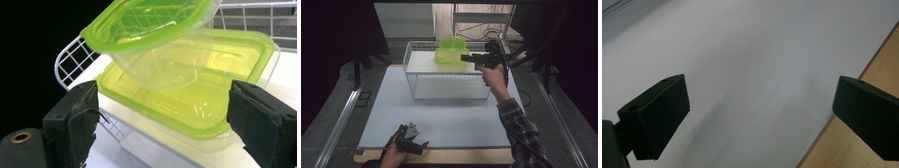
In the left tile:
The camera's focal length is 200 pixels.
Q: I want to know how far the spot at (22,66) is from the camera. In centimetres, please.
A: Maybe 102.8 centimetres.
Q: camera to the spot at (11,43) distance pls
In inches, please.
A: About 38.1 inches from the camera.
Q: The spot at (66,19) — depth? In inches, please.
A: The camera is 43.9 inches from the spot at (66,19).
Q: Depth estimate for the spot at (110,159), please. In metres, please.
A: About 0.440 metres.
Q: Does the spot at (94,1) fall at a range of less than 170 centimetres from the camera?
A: yes
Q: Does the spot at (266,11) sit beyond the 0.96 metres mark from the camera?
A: yes
